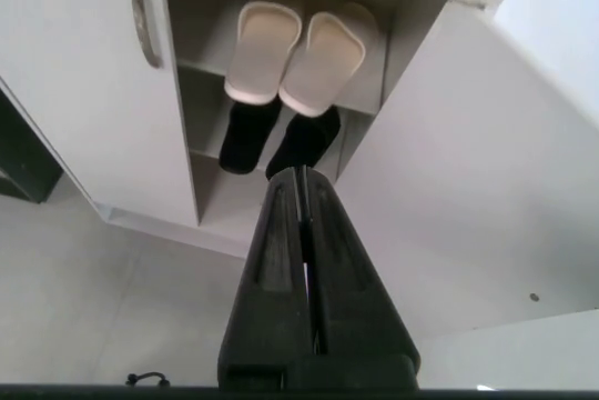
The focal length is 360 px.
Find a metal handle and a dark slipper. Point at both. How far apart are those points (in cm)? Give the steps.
Metal handle: pixel (143, 23), depth ≈ 39.3 cm
Dark slipper: pixel (254, 118), depth ≈ 76.2 cm
Gap in the image plane ≈ 10.5 cm
Depth gap = 76.2 - 39.3 = 36.9 cm
Distance = sqrt(gap in the image plane^2 + depth gap^2) = sqrt(10.5^2 + 36.9^2) = 38.4 cm
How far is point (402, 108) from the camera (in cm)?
44.5
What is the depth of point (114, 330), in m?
0.98
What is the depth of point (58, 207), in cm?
108.8
